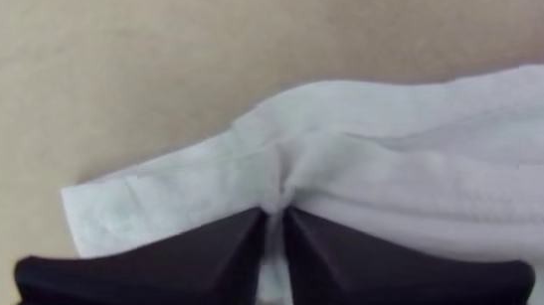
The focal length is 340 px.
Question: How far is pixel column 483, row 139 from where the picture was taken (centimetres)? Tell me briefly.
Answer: Along the camera's viewing axis, pixel column 483, row 139 is 12.0 centimetres out.

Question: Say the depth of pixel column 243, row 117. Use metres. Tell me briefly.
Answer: Relative to the camera, pixel column 243, row 117 sits at a depth of 0.123 metres.

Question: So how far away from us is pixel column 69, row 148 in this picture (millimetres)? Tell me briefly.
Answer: The estimated depth of pixel column 69, row 148 from the camera is 123 millimetres.

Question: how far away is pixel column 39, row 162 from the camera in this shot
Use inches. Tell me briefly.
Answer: Seen from the camera, pixel column 39, row 162 lies at a depth of 4.8 inches.

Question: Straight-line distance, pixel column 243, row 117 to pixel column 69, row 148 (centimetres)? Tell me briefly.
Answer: The 3D distance between pixel column 243, row 117 and pixel column 69, row 148 comes to 7.4 centimetres.

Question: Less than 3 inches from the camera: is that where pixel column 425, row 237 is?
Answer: nope

